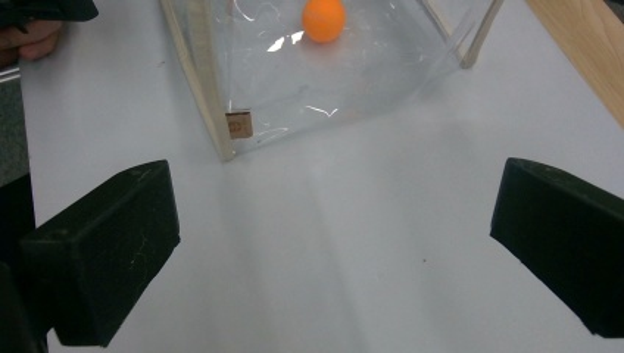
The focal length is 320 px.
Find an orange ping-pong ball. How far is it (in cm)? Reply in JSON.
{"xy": [324, 18], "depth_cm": 28.9}
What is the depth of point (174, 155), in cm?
27.6
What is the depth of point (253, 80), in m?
0.298
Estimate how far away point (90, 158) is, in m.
0.276
